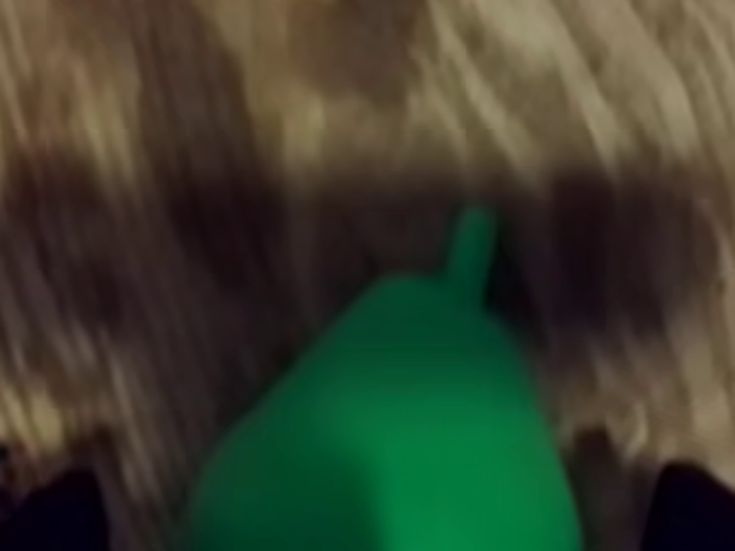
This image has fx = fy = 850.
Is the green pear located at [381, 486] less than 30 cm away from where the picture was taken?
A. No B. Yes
B. Yes
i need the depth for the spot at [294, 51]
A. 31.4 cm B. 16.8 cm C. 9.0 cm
B. 16.8 cm
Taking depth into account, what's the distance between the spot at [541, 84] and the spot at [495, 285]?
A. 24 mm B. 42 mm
B. 42 mm
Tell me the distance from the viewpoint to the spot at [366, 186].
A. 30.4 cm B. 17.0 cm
B. 17.0 cm
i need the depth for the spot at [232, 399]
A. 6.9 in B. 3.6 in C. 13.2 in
A. 6.9 in
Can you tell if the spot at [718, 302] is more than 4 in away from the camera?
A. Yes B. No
A. Yes
